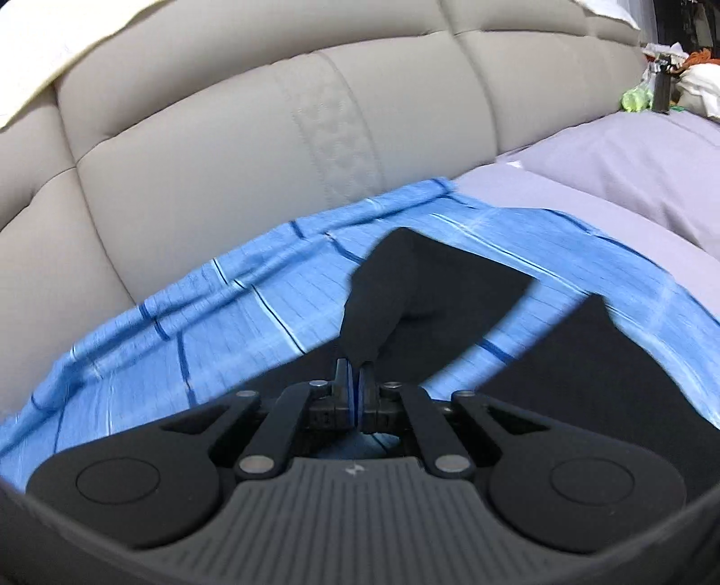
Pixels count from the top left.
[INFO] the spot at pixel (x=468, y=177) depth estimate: 47.3 centimetres
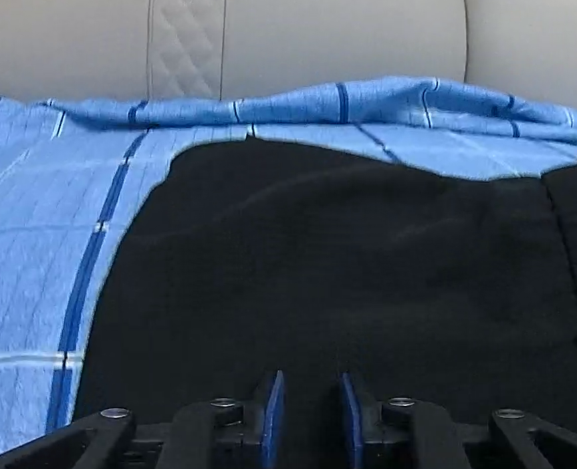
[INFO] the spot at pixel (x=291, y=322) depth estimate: 16.8 centimetres
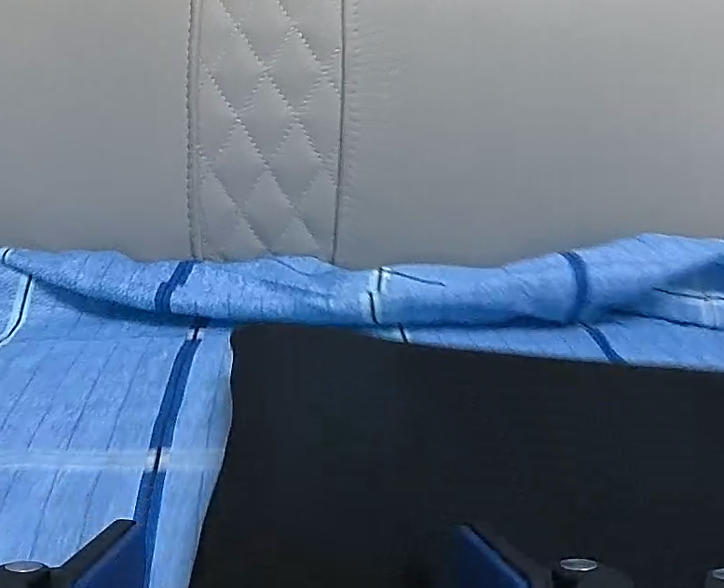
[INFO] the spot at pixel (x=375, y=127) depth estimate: 37.0 centimetres
